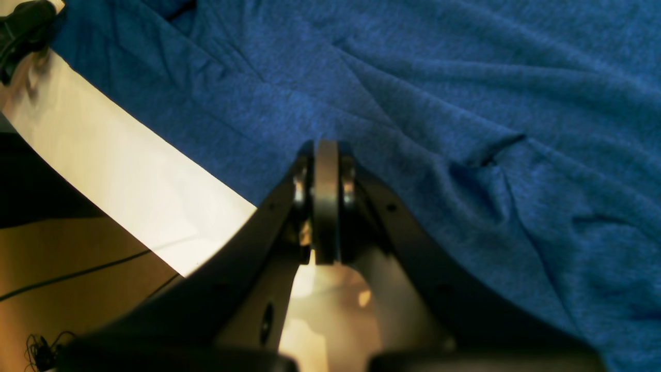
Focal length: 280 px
- How far is the point at (234,82) away from the point at (160,48) in centimetres? A rough figure will do.
- 8 cm
- Distance of the point at (540,151) from the lens in centimetres? A rough figure will do.
- Depth: 15 cm.
- The point at (185,179) farther than the point at (262,253) by in centimetres? A rough figure will do.
- I'd say 16 cm.
- What's nearer the camera in this picture, the point at (234,82) or the point at (397,93)?
- The point at (397,93), I think.
